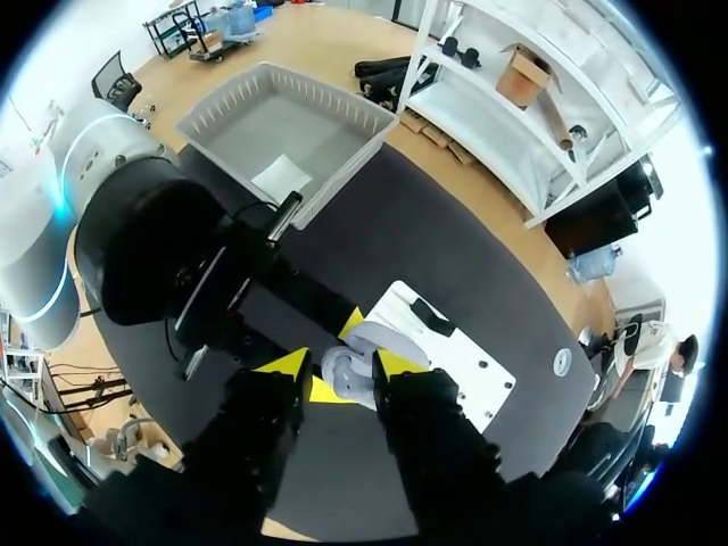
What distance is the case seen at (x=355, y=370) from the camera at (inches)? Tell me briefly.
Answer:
It's 4.6 in away.
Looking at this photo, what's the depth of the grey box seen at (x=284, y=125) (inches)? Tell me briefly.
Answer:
Maybe 15.8 in.
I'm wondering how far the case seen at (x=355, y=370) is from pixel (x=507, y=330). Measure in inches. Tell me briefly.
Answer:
roughly 14.1 in
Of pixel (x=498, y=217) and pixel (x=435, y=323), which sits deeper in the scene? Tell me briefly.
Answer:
The farther one is pixel (x=498, y=217).
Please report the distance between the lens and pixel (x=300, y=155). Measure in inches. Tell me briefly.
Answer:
Pixel (x=300, y=155) sits about 15.2 in away.
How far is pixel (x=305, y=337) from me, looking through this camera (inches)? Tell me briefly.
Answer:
Around 12.5 in.
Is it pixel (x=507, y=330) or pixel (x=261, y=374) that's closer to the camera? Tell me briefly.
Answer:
Pixel (x=261, y=374), it seems.
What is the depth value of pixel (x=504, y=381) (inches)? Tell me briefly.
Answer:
Estimated at 12.4 in.
